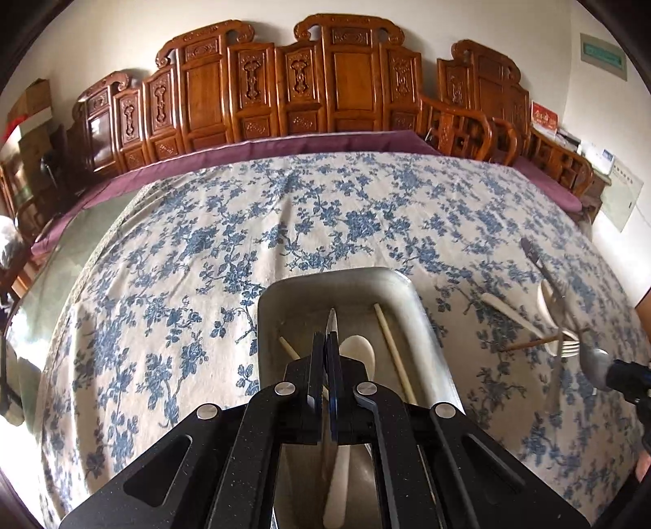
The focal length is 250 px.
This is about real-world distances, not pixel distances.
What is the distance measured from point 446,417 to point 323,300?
164 millimetres

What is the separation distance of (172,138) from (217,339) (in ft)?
4.046

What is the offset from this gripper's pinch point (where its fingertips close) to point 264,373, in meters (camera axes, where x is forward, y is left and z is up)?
(0.027, 0.041, -0.030)

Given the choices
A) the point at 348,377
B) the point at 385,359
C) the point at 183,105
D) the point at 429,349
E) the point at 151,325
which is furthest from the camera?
the point at 183,105

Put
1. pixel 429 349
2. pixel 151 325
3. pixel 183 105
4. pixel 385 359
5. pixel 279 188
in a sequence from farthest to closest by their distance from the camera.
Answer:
pixel 183 105
pixel 279 188
pixel 151 325
pixel 385 359
pixel 429 349

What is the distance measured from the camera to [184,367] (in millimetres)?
199

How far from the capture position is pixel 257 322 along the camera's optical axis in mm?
171

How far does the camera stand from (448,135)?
2.621 ft

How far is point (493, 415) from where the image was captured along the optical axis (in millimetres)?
160

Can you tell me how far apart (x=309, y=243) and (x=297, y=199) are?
11.4cm

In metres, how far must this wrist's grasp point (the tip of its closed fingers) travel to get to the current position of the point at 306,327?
0.098

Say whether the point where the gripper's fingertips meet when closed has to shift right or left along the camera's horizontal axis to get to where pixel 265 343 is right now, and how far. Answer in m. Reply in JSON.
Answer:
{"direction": "left", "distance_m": 0.044}

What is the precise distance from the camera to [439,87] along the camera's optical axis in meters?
0.906

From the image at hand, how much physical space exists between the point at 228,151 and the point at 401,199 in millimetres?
842

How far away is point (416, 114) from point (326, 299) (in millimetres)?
1214

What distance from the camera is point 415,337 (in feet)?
0.627

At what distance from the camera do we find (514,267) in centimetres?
28.1

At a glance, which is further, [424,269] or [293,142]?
[293,142]

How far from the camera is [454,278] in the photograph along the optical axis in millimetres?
269

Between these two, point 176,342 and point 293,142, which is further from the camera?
point 293,142

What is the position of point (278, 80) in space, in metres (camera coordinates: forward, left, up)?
(0.867, 0.210, 0.896)

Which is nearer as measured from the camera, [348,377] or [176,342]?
[348,377]

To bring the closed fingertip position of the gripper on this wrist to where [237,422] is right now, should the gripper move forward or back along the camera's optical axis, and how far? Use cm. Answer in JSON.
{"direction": "back", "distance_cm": 6.2}

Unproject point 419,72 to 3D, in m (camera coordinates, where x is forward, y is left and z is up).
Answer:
(0.860, -0.466, 1.011)

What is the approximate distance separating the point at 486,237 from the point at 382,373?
0.906 ft

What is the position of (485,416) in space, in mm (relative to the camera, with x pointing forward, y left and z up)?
(161, -141, -122)

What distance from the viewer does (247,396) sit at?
0.185m
